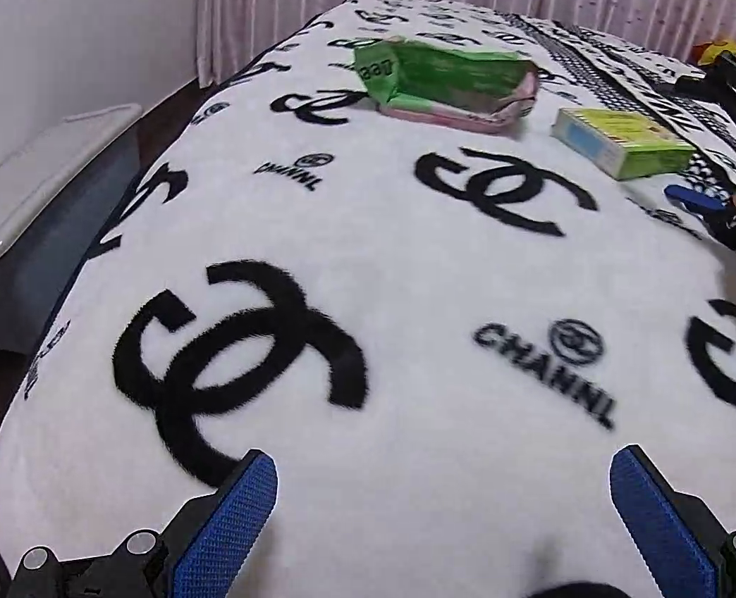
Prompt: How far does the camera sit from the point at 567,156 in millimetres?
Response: It's roughly 326 millimetres from the lens.

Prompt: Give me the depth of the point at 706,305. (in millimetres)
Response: Roughly 197 millimetres from the viewpoint.

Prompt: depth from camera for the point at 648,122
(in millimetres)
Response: Estimated at 352 millimetres.

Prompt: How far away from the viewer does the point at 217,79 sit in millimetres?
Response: Approximately 2128 millimetres.

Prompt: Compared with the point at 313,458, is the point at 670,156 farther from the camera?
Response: Yep.

